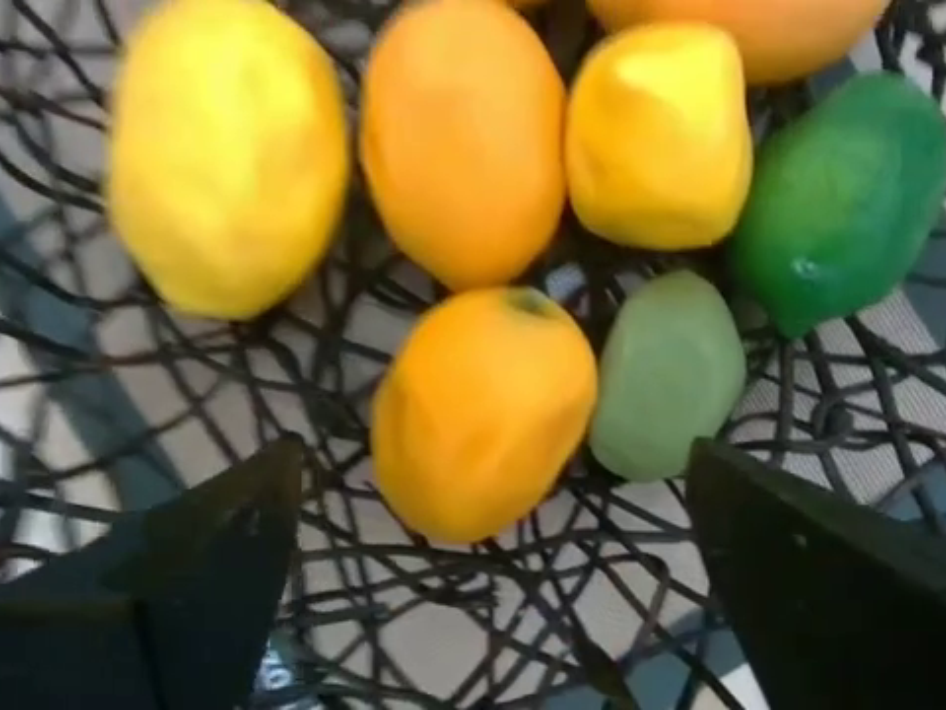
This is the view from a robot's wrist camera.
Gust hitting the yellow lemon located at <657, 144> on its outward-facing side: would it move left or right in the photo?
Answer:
left
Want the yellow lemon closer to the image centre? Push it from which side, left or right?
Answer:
right
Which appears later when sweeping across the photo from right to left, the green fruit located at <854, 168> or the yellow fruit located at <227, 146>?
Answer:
the yellow fruit
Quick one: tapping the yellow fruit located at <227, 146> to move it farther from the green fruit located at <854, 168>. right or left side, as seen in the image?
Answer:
right
